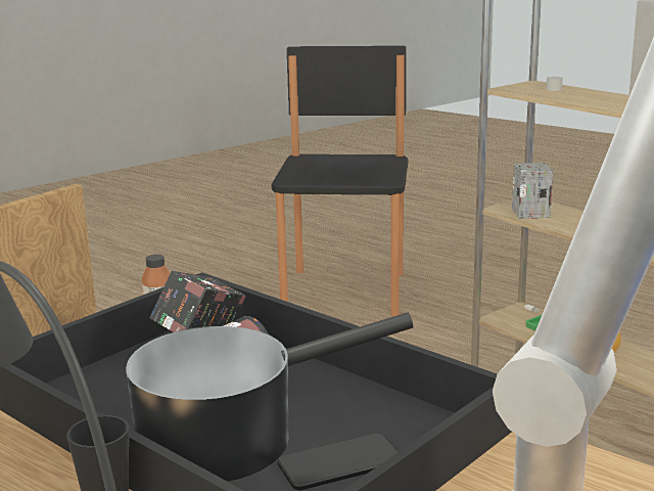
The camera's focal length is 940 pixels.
Distance of the pot at 224,368 from the lens (feet)? Answer in JSON. Answer: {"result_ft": 4.2}
distance camera the spot at pixel 240,388
(in feet) Answer in JSON. Answer: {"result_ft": 4.2}
What's the distance to the box at 195,303 from the camera position (feet)? Answer in JSON. Answer: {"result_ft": 4.3}
